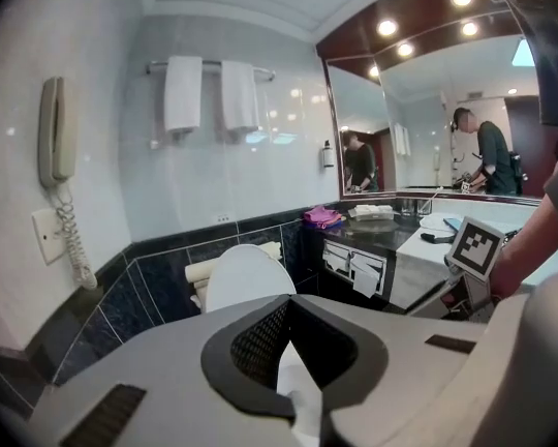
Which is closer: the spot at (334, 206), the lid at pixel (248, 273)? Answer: The lid at pixel (248, 273)
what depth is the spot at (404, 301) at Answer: 42.3 centimetres
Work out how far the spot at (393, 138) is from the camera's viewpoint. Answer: 81.7 centimetres
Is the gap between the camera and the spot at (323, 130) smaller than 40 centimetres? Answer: No
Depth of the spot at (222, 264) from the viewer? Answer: 51.7 centimetres
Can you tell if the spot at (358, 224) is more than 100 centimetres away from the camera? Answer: No
